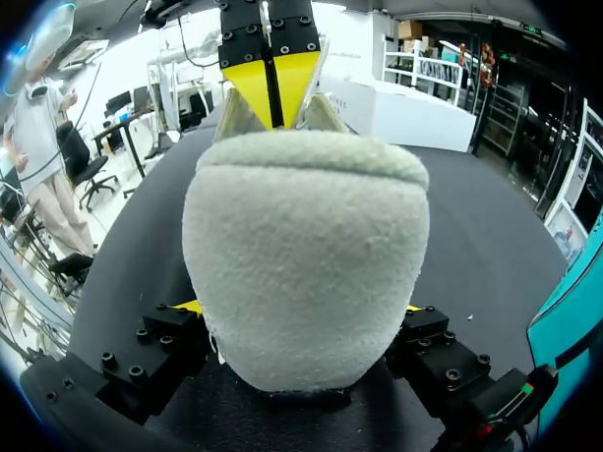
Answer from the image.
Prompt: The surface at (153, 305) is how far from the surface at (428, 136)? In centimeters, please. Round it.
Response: Close to 49 centimeters.

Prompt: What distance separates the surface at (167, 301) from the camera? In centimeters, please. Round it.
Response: The depth is 13 centimeters.

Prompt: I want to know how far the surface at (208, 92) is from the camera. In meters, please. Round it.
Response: Roughly 3.36 meters from the viewpoint.

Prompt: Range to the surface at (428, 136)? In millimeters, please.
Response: The camera is 332 millimeters from the surface at (428, 136).

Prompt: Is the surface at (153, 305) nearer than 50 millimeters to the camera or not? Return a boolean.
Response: false

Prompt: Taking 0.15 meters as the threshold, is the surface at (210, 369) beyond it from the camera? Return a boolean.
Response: false

